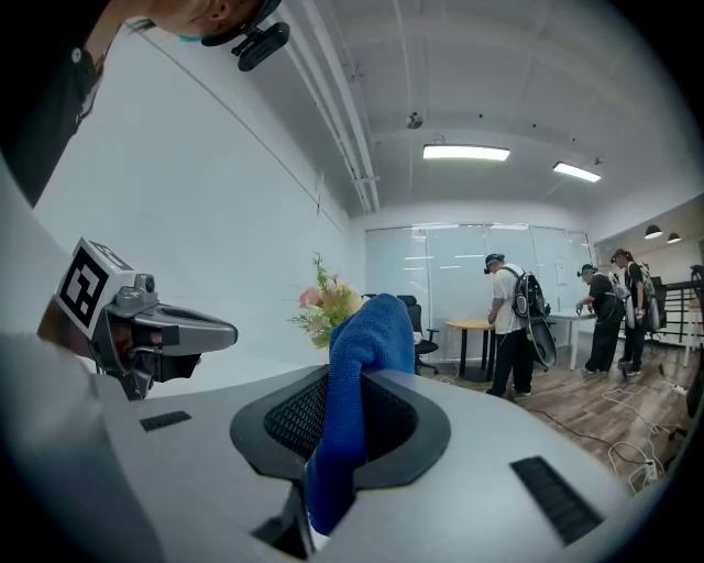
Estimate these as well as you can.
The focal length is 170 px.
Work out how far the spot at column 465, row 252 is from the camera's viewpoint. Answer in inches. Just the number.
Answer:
99.2
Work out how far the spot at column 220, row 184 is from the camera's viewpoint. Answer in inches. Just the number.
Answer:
27.2
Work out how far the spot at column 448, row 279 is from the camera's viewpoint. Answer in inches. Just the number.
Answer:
101.4
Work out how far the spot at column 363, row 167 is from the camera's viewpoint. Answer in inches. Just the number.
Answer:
77.4
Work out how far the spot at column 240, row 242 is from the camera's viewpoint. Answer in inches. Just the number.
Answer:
33.6
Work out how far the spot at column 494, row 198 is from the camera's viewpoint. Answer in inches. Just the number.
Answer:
94.4
